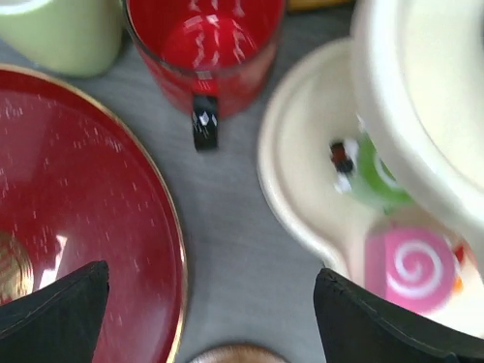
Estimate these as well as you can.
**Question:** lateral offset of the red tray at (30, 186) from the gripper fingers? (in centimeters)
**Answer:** My estimate is 13.5 centimeters left.

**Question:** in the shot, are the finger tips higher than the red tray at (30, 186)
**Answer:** No.

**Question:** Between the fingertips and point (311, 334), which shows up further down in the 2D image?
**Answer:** Point (311, 334) is further down in the 2D image.

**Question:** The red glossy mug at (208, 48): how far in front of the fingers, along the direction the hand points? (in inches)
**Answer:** 7.7 inches along the approach axis.

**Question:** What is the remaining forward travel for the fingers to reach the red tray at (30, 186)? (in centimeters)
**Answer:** Around 12.2 centimeters to go.

